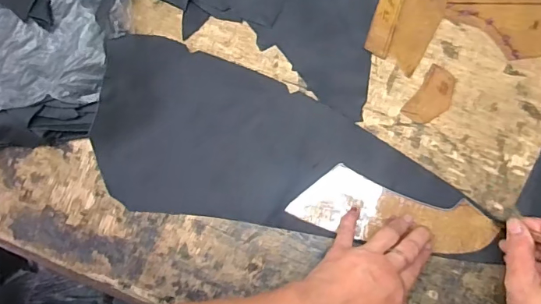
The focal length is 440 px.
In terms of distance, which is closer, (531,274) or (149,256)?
(531,274)

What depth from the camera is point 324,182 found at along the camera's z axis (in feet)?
1.393

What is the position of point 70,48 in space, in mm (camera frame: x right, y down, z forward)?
(-185, -95, 409)

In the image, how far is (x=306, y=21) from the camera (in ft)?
1.481

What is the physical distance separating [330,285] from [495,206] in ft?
0.613

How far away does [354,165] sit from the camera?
42.6 centimetres

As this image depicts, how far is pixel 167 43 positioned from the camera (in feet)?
1.459

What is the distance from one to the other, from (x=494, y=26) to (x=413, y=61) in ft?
0.281

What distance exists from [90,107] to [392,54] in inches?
11.85

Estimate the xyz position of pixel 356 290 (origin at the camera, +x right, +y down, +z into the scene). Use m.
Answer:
(0.066, 0.107, 0.341)

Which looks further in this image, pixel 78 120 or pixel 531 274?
pixel 78 120

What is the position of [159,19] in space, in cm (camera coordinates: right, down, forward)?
(-11.7, -14.1, 46.8)

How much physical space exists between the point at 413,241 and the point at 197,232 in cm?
20.1

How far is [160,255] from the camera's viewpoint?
1.418ft

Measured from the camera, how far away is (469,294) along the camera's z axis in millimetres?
404

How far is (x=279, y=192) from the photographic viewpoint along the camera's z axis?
0.430 m

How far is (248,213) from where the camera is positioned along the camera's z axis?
43.3 centimetres

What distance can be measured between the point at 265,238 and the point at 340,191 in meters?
0.085

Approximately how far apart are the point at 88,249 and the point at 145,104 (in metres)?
0.154

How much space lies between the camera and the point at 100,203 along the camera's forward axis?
442 millimetres
